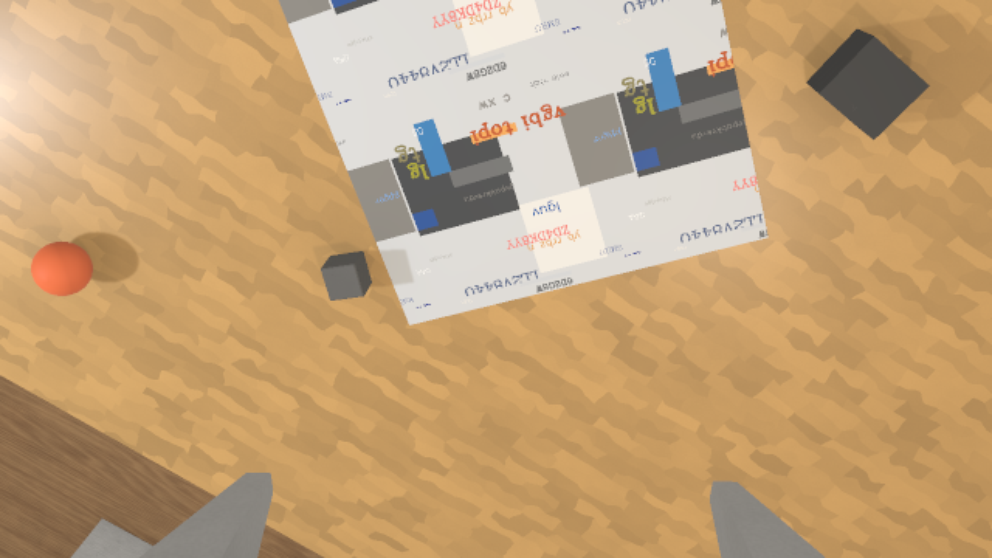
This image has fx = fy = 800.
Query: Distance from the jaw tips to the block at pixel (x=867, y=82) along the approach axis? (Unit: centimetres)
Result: 25.4 centimetres.
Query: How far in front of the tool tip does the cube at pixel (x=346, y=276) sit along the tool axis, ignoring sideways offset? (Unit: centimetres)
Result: 27.4 centimetres.
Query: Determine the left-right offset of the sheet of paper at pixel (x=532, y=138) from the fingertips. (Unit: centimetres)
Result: Right 1.7 centimetres.
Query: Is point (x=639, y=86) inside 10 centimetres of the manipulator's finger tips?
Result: No.
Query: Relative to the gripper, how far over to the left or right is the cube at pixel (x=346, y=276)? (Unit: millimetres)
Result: Left 85 millimetres.
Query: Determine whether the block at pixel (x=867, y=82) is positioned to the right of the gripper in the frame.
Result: Yes.
